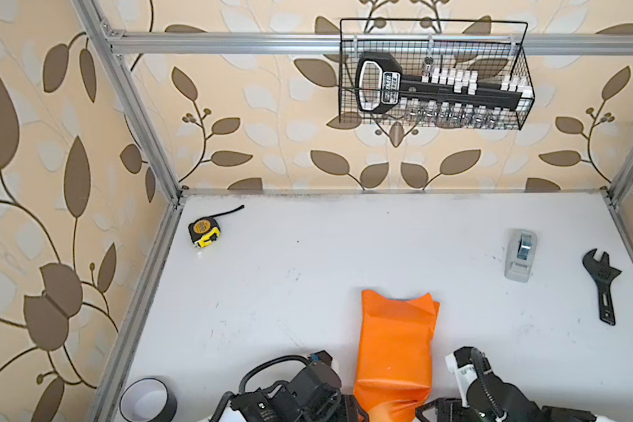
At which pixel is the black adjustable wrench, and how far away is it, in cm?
(601, 269), 105.8 cm
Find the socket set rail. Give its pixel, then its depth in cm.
(382, 88), 86.1 cm
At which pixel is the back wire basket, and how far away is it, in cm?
(393, 73), 83.2 cm
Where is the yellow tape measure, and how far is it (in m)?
(202, 231), 1.103 m
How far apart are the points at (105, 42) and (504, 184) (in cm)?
97.4
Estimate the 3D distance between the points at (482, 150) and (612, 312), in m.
0.479
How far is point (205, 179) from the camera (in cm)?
124.3
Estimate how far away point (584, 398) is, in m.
0.878
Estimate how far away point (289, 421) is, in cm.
64.6
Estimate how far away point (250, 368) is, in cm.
79.9
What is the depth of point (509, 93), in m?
0.837
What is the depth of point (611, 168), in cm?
119.3
